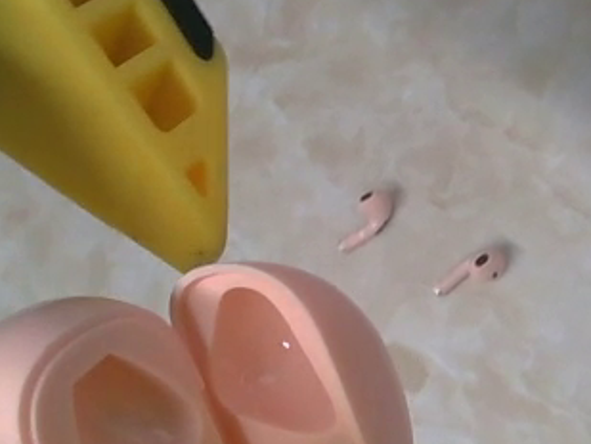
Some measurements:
Does pixel x=570, y=274 fall at a range of less than 16 centimeters from the camera?
=> no
Estimate the camera's range to pixel x=213, y=333. (in centimetres) Roughly is fine.
=> roughly 9 centimeters
Pixel x=570, y=274 from pixel x=437, y=240, distance? (in centimetres) Roughly is fine.
=> roughly 6 centimeters
